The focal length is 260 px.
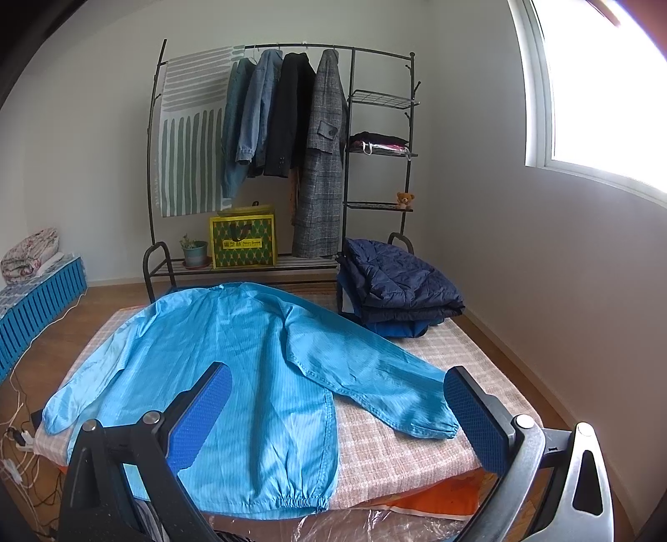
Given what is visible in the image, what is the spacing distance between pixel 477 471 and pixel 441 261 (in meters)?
1.487

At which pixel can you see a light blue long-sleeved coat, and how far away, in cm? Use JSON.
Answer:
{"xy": [256, 354], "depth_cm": 55.4}

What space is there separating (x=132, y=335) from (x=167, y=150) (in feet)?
3.245

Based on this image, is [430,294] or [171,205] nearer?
[430,294]

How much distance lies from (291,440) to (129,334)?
554 millimetres

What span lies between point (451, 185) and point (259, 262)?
1.270 meters

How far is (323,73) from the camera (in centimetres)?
80.3

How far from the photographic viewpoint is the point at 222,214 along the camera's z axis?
1252 mm

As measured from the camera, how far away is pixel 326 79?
814 millimetres

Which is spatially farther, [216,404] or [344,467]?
[344,467]

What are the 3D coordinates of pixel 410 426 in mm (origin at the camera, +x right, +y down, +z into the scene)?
(128, 237, 383)

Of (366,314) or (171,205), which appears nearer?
(366,314)

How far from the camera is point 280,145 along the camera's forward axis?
2.985ft

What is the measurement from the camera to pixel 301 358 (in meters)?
0.533

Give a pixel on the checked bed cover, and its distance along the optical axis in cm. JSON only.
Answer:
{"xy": [406, 463], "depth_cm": 33.2}

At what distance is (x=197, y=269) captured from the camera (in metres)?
1.214

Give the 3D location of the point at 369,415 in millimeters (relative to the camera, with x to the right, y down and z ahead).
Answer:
(61, 229, 425)

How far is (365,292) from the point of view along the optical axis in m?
0.604

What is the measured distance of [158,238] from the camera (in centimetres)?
141.9
